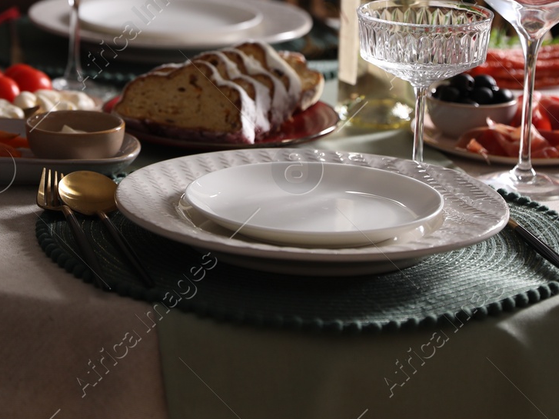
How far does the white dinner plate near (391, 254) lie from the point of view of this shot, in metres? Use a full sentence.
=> Measured from the camera, the white dinner plate near (391, 254) is 1.138 metres away.
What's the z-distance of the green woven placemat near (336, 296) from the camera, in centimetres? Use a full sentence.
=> Relative to the camera, the green woven placemat near (336, 296) sits at a depth of 115.2 centimetres.
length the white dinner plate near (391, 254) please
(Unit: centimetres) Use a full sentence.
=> The overall length of the white dinner plate near (391, 254) works out to 26.1 centimetres.
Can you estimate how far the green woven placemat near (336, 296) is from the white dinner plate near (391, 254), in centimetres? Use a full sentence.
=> The direct distance between the white dinner plate near (391, 254) and the green woven placemat near (336, 296) works out to 4.7 centimetres.
